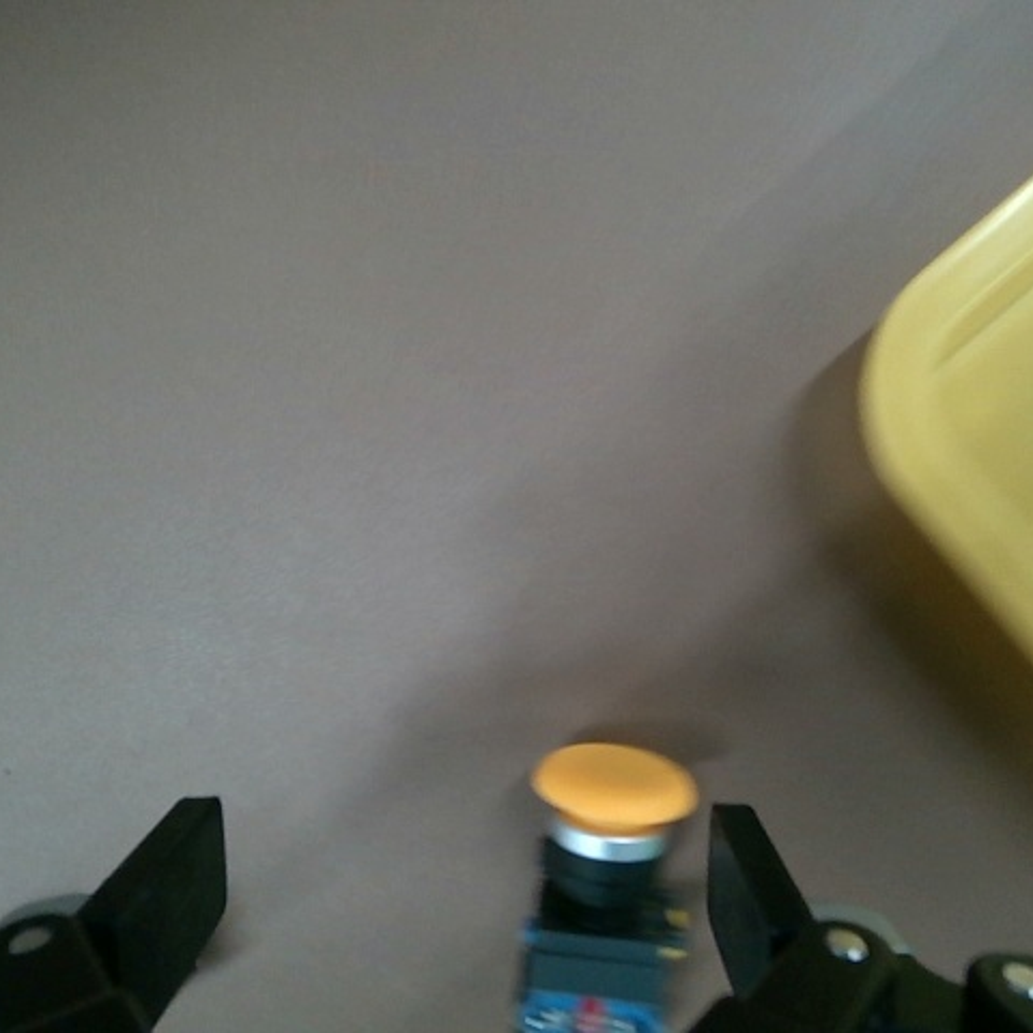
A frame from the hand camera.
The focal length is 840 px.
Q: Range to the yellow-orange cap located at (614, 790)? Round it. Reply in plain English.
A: Somewhere near 21 centimetres.
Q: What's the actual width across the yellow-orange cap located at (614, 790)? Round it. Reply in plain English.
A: 2 centimetres wide.
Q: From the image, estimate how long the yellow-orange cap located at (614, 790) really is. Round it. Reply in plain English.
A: It's 4 centimetres long.
